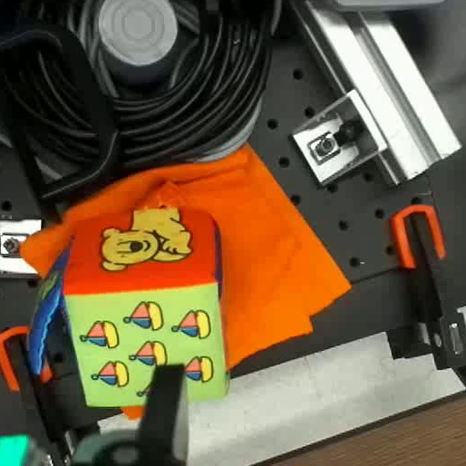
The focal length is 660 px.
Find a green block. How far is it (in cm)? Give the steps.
Location: (148, 329)
Opposite edges: (75, 353), (223, 340)
Span in the image = √((223 - 75)² + (353 - 340)²) = 149 px
Real span ≈ 8.2 cm
Depth = focal length · real span / span in the image = 660 · 8.2 / 149 = 36.3 cm
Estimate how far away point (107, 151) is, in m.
0.400
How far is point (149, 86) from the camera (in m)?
0.428
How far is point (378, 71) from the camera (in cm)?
42.6
